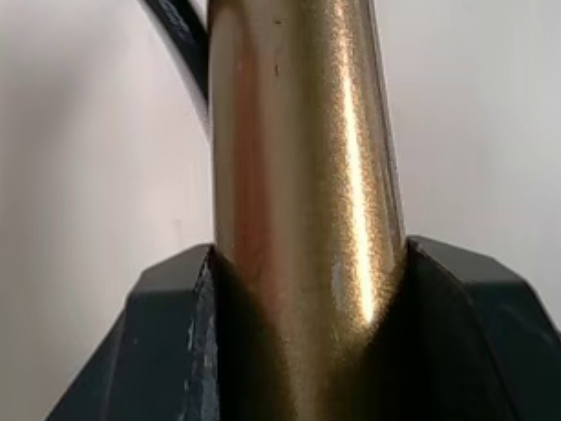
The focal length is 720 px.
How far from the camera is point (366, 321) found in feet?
0.276

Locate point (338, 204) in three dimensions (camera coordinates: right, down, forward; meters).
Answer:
(0.007, -0.001, 0.090)

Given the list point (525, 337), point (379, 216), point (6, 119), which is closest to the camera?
point (525, 337)

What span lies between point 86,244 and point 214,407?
101mm

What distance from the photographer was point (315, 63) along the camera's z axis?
0.098 meters

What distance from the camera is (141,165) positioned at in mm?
185

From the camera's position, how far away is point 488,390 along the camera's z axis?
67 millimetres

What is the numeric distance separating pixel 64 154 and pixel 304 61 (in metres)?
0.102

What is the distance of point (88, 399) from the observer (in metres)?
0.067

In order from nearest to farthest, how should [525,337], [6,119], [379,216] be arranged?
[525,337] < [379,216] < [6,119]

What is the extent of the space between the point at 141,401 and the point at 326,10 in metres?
0.062

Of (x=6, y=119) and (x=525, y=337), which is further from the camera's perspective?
(x=6, y=119)

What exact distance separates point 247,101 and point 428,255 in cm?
3.2

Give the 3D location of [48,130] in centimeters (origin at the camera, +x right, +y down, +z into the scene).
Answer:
(-6.1, -2.1, 18.3)

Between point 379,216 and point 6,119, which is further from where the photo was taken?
point 6,119

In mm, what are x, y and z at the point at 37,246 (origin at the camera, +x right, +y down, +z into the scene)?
(-57, 8, 165)

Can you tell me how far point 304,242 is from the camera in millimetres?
87

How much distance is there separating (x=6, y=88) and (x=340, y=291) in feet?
0.448

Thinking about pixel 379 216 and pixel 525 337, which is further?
pixel 379 216

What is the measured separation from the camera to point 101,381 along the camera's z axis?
69 mm

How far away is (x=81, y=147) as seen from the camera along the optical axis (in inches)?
7.20

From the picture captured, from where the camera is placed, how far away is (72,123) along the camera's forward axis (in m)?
0.186

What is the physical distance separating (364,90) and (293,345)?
38 mm
